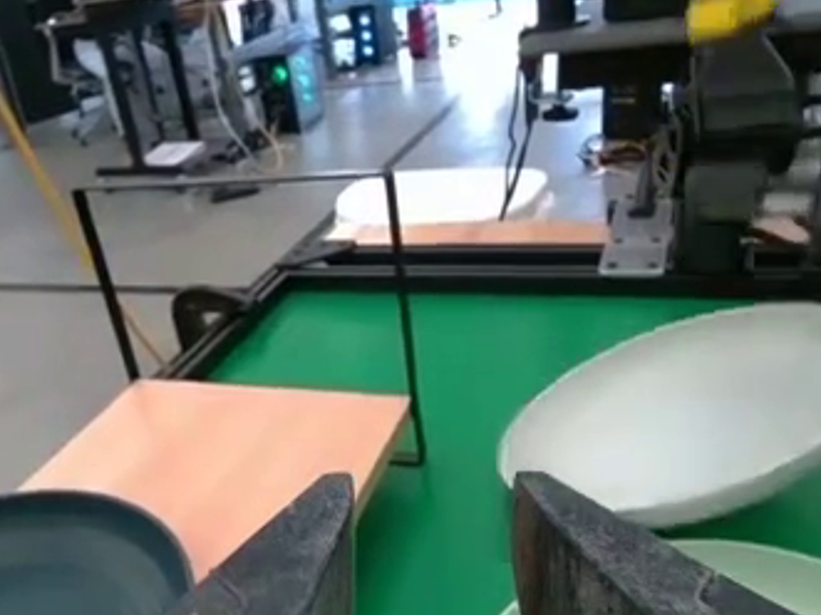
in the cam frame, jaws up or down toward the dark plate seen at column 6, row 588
Down in the wrist-cam view.
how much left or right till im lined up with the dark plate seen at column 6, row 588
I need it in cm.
Close to 16.7 centimeters left.
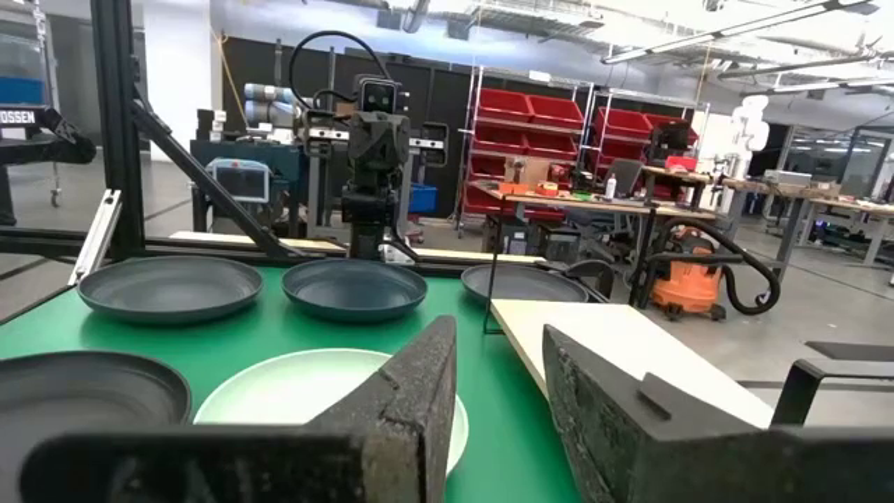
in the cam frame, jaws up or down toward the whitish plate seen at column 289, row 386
Down in the wrist-cam view.
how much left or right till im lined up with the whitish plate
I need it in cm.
Close to 14.4 centimeters left.
